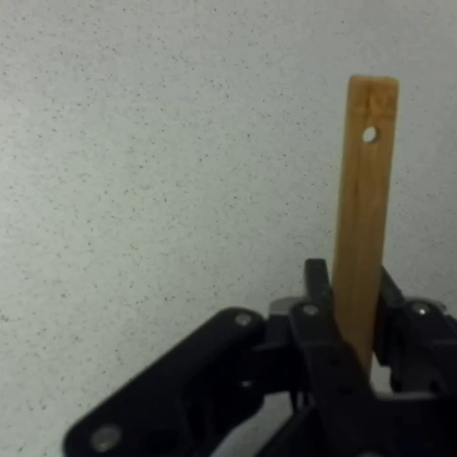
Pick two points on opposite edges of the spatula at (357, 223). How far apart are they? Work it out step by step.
Real span: about 1.4 cm
Edge pixels: (337, 222), (385, 226)
Span in pixels = sqrt((385 - 337)^2 + (226 - 222)^2) = 48 px
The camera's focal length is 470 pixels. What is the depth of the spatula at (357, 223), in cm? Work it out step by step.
Distance from the camera = focal length * real span / span in pixels = 470 * 1.4 / 48 = 13.7 cm
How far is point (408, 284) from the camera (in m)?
0.396
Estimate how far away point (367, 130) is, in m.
0.128
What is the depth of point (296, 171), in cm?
37.6
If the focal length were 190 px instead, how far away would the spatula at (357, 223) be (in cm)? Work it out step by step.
Distance from the camera = focal length * real span / span in pixels = 190 * 1.4 / 48 = 5.5 cm
